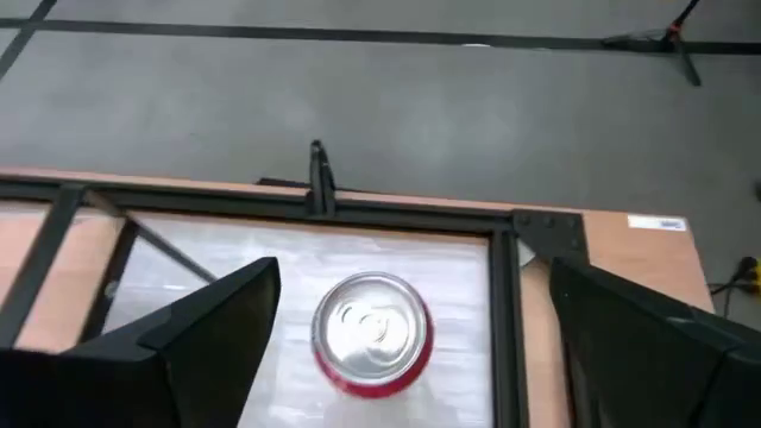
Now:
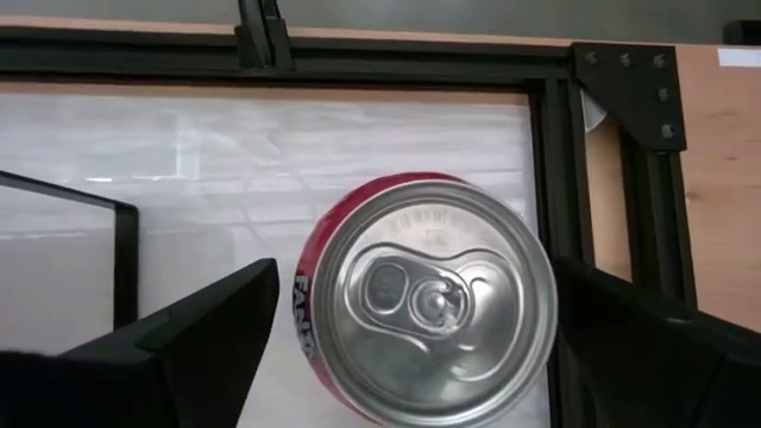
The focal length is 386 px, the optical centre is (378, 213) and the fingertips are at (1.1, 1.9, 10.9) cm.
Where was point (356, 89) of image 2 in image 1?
[375, 230]
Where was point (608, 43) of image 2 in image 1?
[538, 209]
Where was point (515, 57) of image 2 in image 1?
[475, 216]
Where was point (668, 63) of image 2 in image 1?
[577, 224]
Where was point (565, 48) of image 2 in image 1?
[508, 211]
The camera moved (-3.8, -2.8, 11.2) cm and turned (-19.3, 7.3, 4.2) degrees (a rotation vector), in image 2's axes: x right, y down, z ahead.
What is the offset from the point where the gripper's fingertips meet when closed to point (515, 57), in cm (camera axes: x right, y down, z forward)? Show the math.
Same point in image 1: (475, 216)
Lens distortion: small
With the camera's turn undone = (475, 216) rotated by (19.3, -7.3, -4.2) degrees = (423, 77)
Disparity in x = 423 - 515 = -92 px
Pixels from centre = 423 - 378 = 45 px
Depth = (focal length * move right - pixels from centre * move ahead) / disparity = (386 * (-3.8) - 45 * 11.2) / (-92) = (-1466.8 - 504) / (-92) = -1970.8 / (-92) = 21.4 cm
Right of the camera = (x - centre x) * depth / focal length = (515 - 378) * 21.4 / 386 = 7.6 cm
Down from the camera = (y - centre y) * depth / focal length = (57 - 213) * 21.4 / 386 = -8.6 cm
From the fingertips = (right, down, depth) - fingertips = (7.6, -8.6, 21.4) - (1.1, 1.9, 10.9) = (6.5, -10.5, 10.5) cm
If I closed now, would that point be between the fingertips? no
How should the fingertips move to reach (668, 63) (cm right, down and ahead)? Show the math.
Same point in image 1: (577, 224)
Lens distortion: small
With the camera's turn undone = (577, 224) rotated by (19.3, -7.3, -4.2) degrees = (522, 80)
Disparity in x = 522 - 668 = -146 px
Pixels from centre = 522 - 378 = 144 px
Depth = (focal length * move right - pixels from centre * move ahead) / disparity = (386 * (-3.8) - 144 * 11.2) / (-146) = (-1466.8 - 1612.8) / (-146) = -3079.6 / (-146) = 21.1 cm
Right of the camera: about 16.1 cm
Down from the camera: about -8.3 cm
From the fingertips = (right, down, depth) - fingertips = (16.1, -8.3, 21.1) - (1.1, 1.9, 10.9) = (15.0, -10.2, 10.2) cm
If I closed now, would that point be between the fingertips? no
